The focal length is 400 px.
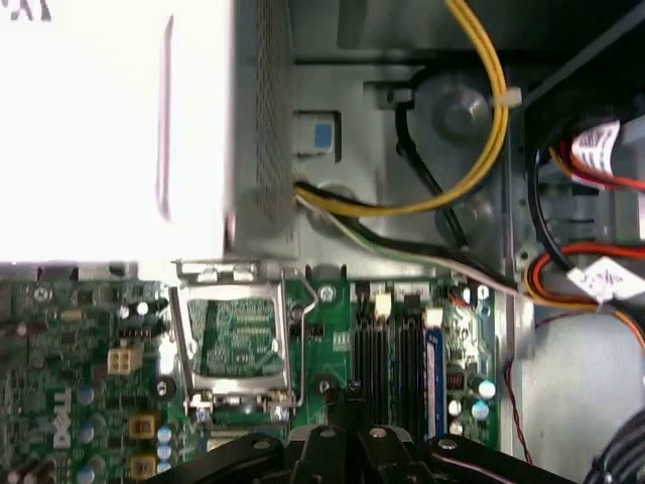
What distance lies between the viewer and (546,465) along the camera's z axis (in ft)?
0.651

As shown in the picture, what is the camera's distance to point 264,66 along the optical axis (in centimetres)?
7.4

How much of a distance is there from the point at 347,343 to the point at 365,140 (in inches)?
3.97

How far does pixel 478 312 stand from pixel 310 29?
0.151 meters

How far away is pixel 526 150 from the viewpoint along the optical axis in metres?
0.193

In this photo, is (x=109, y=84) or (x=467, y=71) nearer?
(x=109, y=84)

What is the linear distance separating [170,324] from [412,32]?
0.567 ft

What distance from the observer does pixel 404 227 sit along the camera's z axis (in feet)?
0.656

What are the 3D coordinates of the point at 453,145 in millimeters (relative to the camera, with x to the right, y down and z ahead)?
(67, -52, 204)

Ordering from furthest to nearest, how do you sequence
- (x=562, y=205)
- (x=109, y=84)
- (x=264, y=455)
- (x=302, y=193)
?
(x=562, y=205) > (x=302, y=193) > (x=264, y=455) > (x=109, y=84)

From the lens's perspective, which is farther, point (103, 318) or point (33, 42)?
point (103, 318)

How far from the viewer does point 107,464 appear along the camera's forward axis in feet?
0.602

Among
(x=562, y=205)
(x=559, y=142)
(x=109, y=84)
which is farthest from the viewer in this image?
(x=562, y=205)

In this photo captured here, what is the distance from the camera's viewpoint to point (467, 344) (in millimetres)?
187

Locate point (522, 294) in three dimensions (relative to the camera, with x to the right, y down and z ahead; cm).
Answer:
(8.8, 2.1, 17.6)

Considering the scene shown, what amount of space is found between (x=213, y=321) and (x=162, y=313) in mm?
24

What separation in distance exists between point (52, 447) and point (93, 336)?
5.4 cm

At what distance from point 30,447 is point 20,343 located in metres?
0.049

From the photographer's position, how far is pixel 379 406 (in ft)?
0.597

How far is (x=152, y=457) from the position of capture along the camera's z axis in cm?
17.7

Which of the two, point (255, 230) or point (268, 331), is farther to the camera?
point (268, 331)

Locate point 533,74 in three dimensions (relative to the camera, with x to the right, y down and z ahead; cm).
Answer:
(10.6, -8.7, 19.9)

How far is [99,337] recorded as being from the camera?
0.611 ft
